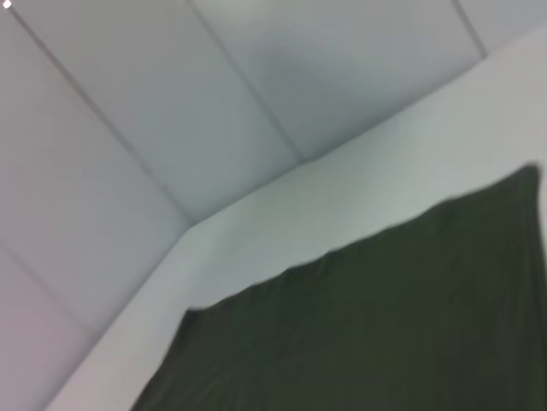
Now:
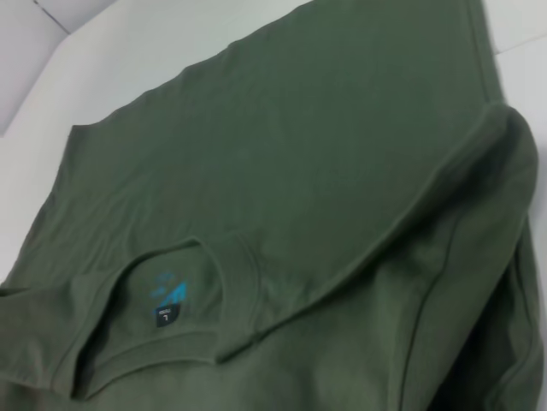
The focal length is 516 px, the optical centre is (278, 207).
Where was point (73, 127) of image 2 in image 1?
[188, 309]
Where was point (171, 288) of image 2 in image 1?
out of view
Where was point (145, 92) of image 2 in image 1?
[251, 285]
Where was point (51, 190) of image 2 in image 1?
[160, 366]
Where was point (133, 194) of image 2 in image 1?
[230, 381]
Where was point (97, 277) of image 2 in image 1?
out of view
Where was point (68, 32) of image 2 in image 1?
[195, 222]
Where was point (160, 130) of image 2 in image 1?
[260, 323]
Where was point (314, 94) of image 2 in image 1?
[395, 310]
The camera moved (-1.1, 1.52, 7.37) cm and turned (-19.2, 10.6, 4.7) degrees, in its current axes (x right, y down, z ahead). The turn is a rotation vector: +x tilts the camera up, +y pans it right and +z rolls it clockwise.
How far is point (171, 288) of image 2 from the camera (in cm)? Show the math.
Same point in image 1: out of view, so can't triangulate
Depth by eye ≈ 37.7 cm
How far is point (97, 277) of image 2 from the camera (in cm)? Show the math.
Same point in image 1: out of view, so can't triangulate
Depth by eye ≈ 45.0 cm
